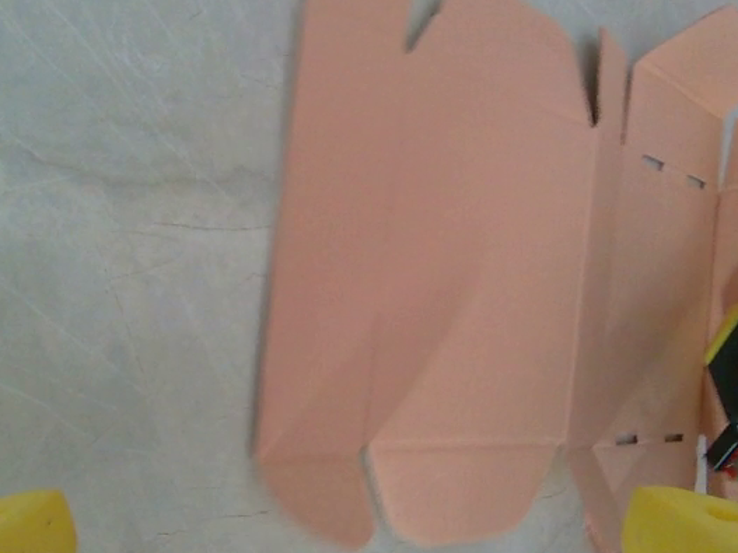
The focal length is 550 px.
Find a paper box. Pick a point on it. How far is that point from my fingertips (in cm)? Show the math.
Where the fingertips would meet: pixel (346, 517), depth ≈ 9.3 cm
Paper box: pixel (510, 269), depth ≈ 23.2 cm
Forward = object depth - fingertip depth = 23.2 - 9.3 = 13.9 cm
Right of the fingertips ≈ 7.0 cm
Down from the fingertips ≈ -5.2 cm
Total distance = √(forward² + right² + down²) = √(13.9² + 7.0² + (-5.2)²) = 16.4 cm
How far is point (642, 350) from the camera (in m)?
0.29
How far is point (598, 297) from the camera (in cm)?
26.4
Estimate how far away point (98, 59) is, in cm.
14.5
